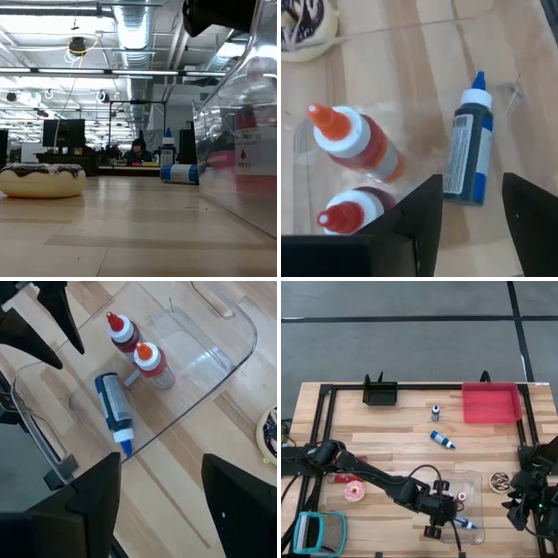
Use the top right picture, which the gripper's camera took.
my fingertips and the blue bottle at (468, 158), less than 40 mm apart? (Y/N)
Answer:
N
